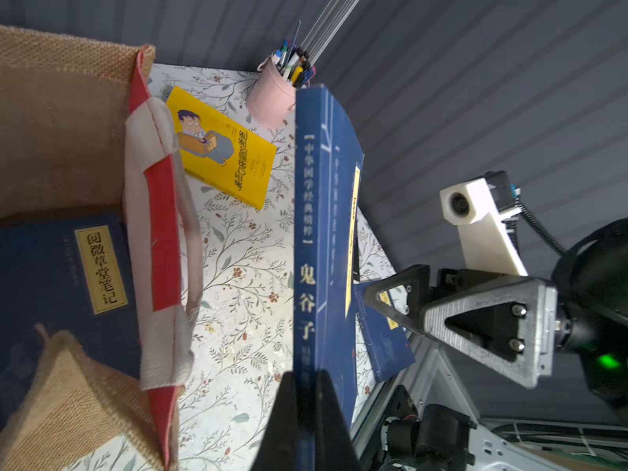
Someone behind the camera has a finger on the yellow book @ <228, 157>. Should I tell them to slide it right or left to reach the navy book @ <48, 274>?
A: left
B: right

A

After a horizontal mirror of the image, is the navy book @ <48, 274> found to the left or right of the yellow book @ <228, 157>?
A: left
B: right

B

